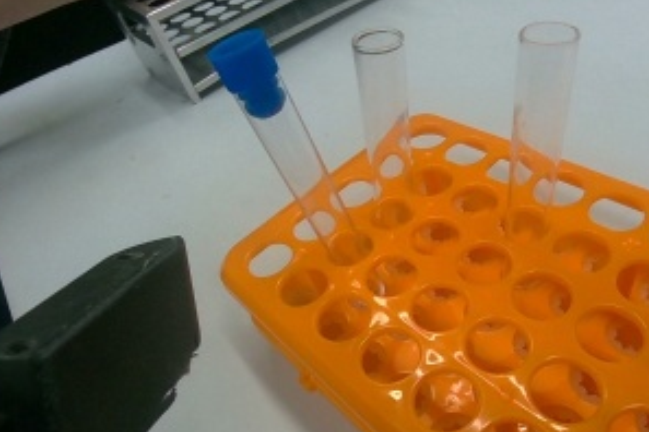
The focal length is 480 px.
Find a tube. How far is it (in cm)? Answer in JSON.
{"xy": [547, 40], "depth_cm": 11.8}
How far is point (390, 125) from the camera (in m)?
0.150
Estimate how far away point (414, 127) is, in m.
0.223
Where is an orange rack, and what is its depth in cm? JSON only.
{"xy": [477, 343], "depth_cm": 14.2}
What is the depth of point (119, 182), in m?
0.333
